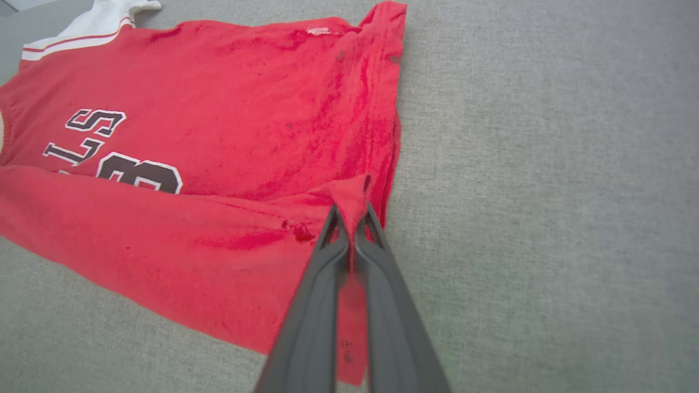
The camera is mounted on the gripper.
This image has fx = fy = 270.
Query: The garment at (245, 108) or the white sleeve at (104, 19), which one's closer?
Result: The garment
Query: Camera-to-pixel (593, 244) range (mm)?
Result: 138 millimetres
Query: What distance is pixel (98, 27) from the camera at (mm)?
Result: 293 millimetres
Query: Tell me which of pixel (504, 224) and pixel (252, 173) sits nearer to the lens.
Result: Pixel (504, 224)
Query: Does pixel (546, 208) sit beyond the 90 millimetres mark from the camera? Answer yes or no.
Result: Yes
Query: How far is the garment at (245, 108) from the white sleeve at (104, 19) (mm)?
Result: 271 millimetres
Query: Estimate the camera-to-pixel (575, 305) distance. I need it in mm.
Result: 131 millimetres
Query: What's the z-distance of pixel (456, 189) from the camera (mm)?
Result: 157 millimetres
